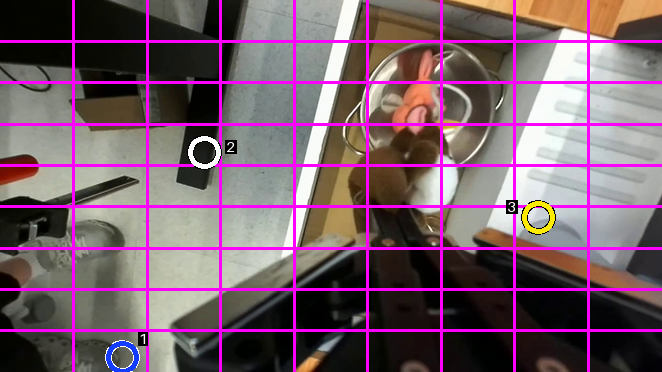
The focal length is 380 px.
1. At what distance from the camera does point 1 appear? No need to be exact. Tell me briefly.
Roughly 108cm.
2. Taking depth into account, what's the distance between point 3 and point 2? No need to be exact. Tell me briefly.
Around 74cm.
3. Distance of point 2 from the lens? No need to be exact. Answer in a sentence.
The depth is 88cm.
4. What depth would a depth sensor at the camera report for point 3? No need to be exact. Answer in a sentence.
It's roughly 31cm from the lens.
